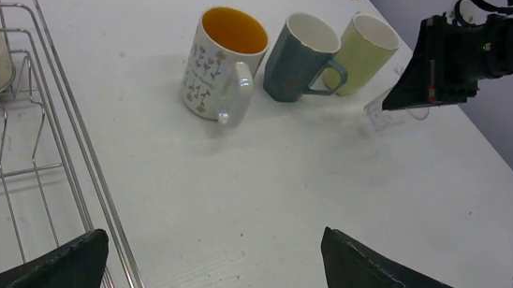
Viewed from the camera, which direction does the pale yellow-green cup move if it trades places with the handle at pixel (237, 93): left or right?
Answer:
left
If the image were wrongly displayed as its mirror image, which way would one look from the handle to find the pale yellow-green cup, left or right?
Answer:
left
